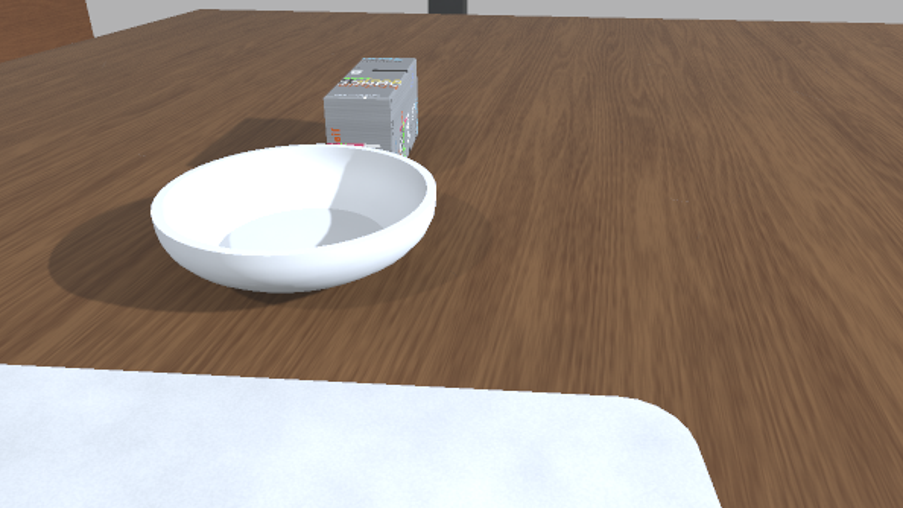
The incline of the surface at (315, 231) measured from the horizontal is 0 deg.
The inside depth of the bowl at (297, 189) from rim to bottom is 0.9 inches.
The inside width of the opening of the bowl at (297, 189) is 3.9 inches.
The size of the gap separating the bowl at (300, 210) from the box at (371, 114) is 0.7 inches.
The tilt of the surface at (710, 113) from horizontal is 0 deg.
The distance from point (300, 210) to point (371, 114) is 2.2 inches.
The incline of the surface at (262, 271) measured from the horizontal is 80 deg.
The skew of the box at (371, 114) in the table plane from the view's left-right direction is 85 deg.
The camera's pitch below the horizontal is 28 deg.
